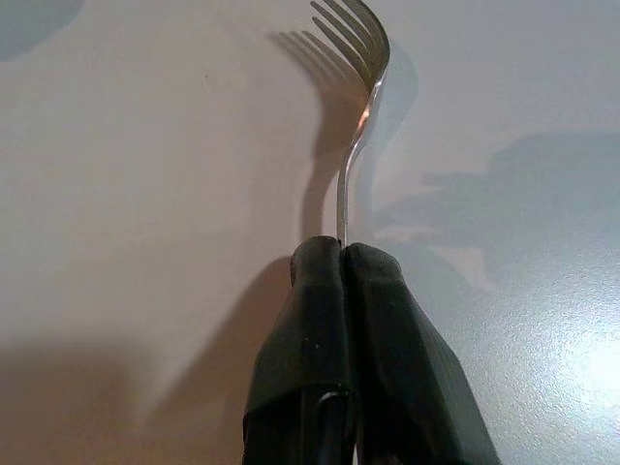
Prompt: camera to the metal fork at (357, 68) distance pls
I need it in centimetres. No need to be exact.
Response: 14 centimetres

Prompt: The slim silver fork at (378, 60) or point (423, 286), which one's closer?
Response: Point (423, 286)

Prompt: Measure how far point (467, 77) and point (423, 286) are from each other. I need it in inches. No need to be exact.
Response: 3 inches

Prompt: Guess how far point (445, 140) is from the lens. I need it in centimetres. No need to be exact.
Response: 13 centimetres

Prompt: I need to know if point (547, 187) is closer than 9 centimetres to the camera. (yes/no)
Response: No

